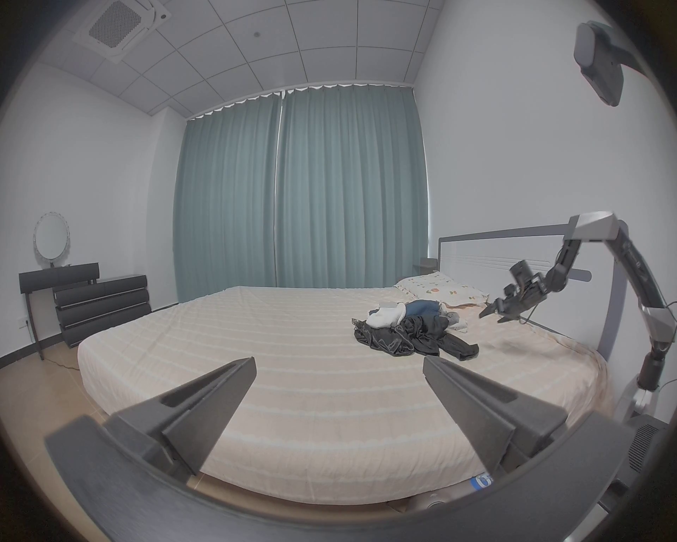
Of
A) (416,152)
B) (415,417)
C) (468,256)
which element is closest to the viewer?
(415,417)

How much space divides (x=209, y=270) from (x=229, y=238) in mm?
521

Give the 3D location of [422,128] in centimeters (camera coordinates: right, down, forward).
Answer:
(99.3, -167.5, 170.0)

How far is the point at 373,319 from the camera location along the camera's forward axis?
702mm

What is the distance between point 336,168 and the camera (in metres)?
1.851

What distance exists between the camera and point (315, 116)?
5.858 ft

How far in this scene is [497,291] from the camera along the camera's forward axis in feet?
2.697

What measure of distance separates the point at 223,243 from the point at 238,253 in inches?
10.12

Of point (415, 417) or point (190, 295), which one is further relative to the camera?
point (190, 295)

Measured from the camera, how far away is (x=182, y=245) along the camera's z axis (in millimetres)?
2056

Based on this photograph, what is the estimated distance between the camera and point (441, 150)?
4.554 ft

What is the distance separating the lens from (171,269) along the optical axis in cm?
206.4

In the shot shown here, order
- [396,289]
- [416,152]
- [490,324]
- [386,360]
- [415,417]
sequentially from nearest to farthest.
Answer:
[415,417]
[386,360]
[490,324]
[396,289]
[416,152]

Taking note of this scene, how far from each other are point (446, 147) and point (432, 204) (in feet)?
1.963

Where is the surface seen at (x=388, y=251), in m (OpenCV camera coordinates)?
(0.545, -0.205, 1.937)

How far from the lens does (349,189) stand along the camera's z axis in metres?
1.873

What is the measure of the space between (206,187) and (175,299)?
5.474 ft

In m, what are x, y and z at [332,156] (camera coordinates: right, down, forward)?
(-0.060, -1.268, 1.837)

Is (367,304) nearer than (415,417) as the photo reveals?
No

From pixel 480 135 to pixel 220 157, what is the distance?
2.752 meters

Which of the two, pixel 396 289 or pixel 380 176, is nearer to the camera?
pixel 396 289

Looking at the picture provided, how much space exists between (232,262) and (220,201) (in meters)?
0.785

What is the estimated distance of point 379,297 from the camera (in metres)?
1.294
